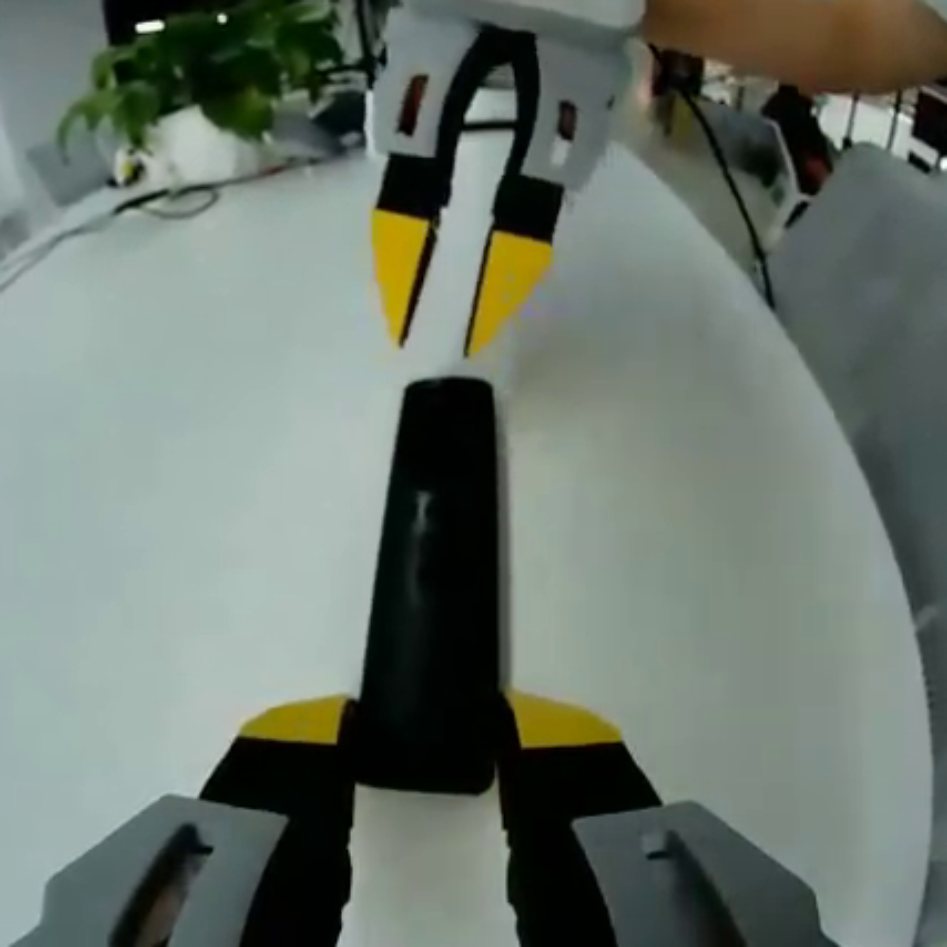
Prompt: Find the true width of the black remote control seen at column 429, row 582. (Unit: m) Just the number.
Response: 0.038

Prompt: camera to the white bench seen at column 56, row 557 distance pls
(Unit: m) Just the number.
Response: 0.164

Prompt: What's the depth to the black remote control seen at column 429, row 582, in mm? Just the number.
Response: 136

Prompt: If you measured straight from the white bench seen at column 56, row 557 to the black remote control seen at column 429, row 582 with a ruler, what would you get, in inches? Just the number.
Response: 6.9

